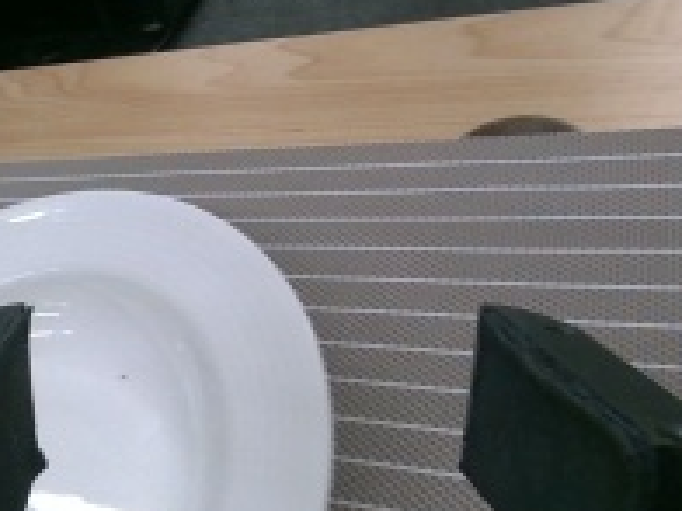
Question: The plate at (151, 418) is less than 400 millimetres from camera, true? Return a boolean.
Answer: True

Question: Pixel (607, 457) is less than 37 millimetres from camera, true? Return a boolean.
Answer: False

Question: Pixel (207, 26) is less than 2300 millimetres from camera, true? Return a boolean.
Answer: True

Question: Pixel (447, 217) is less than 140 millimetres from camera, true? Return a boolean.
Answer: False

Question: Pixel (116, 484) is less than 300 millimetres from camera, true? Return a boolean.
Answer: True

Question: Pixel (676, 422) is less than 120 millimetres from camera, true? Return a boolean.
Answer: True

